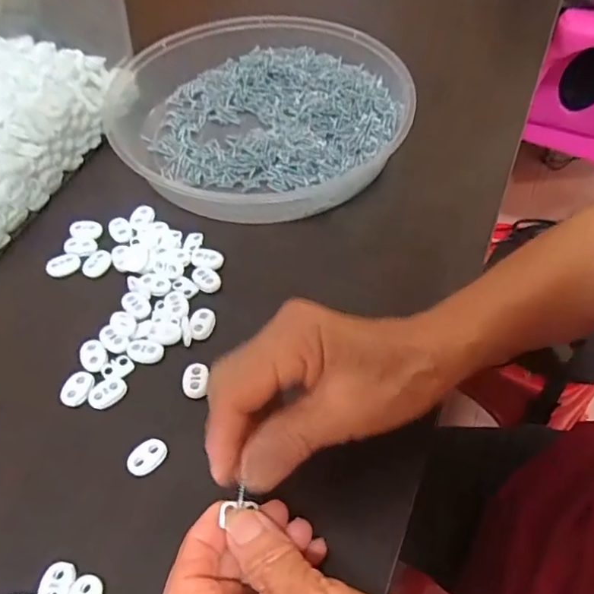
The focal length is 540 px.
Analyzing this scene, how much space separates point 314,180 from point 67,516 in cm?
28.6

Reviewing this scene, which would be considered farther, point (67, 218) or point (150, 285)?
point (67, 218)

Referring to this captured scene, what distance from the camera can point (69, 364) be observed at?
33.6 cm

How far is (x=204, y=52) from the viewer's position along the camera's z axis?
532 mm

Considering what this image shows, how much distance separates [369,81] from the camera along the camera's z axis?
0.48m

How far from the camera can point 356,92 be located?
0.47 meters

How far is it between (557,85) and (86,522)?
37.39 inches

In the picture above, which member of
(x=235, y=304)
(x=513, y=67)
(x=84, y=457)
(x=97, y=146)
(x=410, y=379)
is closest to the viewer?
(x=410, y=379)

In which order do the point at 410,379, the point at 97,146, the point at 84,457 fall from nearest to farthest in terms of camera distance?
the point at 410,379, the point at 84,457, the point at 97,146

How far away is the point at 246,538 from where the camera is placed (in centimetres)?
21.5

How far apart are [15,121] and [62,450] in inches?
9.81

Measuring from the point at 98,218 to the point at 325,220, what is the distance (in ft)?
0.55

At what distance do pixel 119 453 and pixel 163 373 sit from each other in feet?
0.18

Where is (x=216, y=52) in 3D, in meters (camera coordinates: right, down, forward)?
(-0.070, -0.214, 0.534)

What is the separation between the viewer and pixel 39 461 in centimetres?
30.2

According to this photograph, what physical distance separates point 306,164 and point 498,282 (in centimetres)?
20.3

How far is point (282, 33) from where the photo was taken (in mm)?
525

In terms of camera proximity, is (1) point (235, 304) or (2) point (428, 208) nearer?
(1) point (235, 304)

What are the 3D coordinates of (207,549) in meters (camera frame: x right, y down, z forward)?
(-0.037, 0.105, 0.210)

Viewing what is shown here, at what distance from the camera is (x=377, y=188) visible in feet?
1.37

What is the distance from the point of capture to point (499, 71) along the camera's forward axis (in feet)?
1.92

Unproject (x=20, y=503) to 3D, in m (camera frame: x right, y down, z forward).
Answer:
(-0.150, 0.114, 0.287)

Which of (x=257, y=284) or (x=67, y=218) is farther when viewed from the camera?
(x=67, y=218)
